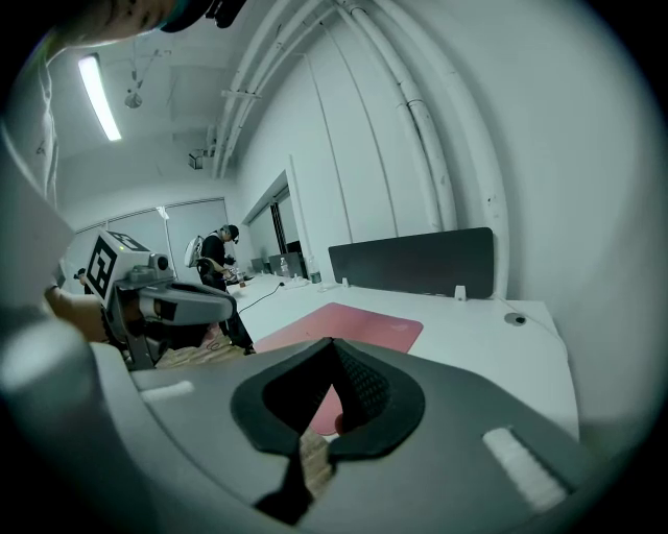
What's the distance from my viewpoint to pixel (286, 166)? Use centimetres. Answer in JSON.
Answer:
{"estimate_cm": 123.8}
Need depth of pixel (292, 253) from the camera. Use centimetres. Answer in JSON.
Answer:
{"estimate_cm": 135.6}
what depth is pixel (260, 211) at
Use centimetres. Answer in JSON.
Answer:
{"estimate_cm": 229.6}
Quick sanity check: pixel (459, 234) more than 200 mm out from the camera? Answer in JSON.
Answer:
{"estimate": true}
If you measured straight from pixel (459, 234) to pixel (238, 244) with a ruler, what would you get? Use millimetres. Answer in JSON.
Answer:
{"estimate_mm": 3308}
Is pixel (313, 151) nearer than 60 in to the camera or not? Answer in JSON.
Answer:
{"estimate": true}
